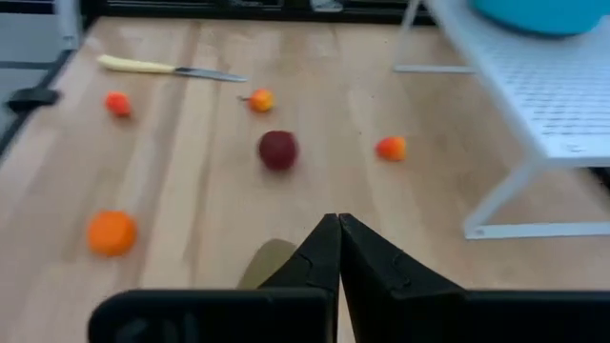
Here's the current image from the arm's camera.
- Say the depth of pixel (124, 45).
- 50.5 centimeters
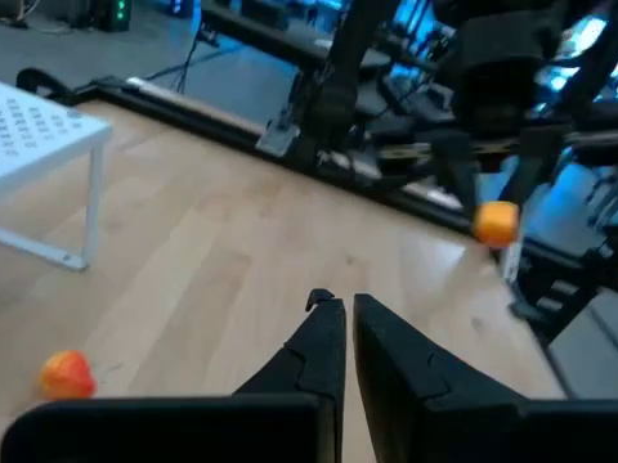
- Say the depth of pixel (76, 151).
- 27.7 centimeters
